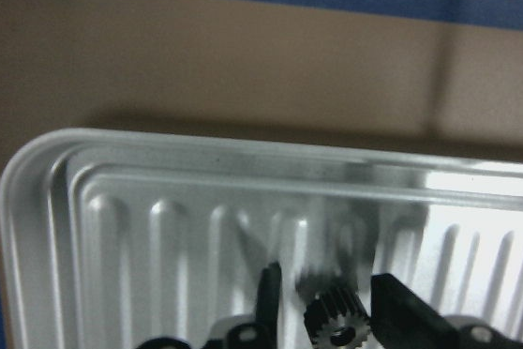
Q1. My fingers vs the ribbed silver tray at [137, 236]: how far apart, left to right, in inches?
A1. 2.5 inches left

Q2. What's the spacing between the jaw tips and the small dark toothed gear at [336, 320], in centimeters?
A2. approx. 3.8 centimeters

